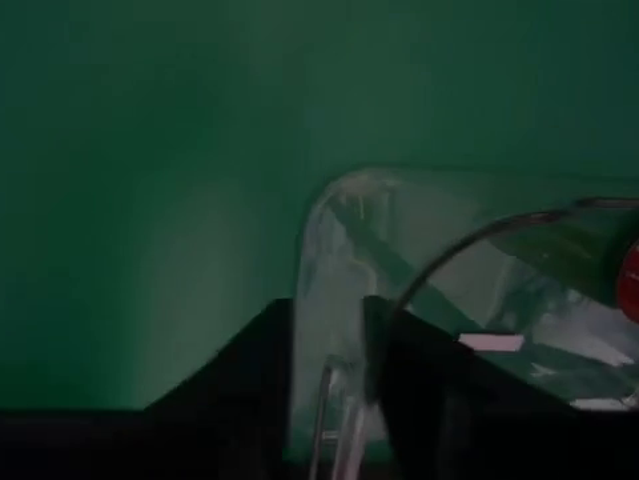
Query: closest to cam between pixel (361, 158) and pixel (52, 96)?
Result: pixel (52, 96)
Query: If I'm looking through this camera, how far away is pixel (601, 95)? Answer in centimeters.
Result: 22
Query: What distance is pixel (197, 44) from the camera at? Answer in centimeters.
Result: 16
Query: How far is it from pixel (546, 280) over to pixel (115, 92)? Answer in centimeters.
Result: 22
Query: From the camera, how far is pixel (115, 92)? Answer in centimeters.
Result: 16
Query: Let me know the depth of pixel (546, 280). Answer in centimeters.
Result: 23
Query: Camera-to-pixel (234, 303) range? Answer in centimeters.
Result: 21
